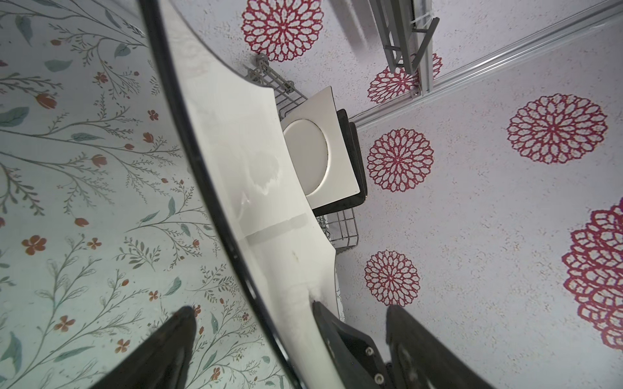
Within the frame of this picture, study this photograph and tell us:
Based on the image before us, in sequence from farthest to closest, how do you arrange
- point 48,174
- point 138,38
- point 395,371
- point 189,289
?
1. point 138,38
2. point 189,289
3. point 48,174
4. point 395,371

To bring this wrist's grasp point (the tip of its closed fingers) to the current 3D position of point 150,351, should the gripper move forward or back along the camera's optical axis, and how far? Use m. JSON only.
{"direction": "back", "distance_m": 0.026}

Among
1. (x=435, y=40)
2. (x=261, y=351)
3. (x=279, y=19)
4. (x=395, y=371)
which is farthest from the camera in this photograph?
(x=435, y=40)

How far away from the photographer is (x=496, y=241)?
596 mm

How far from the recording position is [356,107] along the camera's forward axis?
771 millimetres

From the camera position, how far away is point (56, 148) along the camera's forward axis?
0.807 feet

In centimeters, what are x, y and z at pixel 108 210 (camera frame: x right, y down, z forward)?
(-23.0, 2.1, 27.3)

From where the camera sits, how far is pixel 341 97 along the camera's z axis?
711 millimetres

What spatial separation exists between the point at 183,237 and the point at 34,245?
6.08 inches

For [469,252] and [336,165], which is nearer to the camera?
[336,165]

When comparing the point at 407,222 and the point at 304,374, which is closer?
the point at 304,374

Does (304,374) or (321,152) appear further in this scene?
(321,152)

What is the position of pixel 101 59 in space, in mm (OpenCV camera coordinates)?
(-268, -175, 304)

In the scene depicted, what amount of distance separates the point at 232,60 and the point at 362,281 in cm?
76.0

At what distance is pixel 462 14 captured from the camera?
19.08 inches

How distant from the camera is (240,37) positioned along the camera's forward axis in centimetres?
46.3

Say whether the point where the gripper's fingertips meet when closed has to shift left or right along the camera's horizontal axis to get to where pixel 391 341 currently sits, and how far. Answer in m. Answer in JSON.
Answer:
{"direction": "right", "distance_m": 0.042}

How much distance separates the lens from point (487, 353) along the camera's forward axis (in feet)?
1.920

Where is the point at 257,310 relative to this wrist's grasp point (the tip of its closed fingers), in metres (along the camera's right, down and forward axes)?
(-0.011, -0.014, -0.021)

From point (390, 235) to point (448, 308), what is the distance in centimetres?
24.4

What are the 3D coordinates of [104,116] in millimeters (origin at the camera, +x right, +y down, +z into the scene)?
(-252, -95, 292)

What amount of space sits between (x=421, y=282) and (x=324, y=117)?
0.588m

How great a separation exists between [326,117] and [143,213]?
1.131 ft

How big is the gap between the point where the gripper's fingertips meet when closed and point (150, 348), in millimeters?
51

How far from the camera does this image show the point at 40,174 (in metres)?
0.231

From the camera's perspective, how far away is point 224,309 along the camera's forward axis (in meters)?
0.372

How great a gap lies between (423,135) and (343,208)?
0.447m
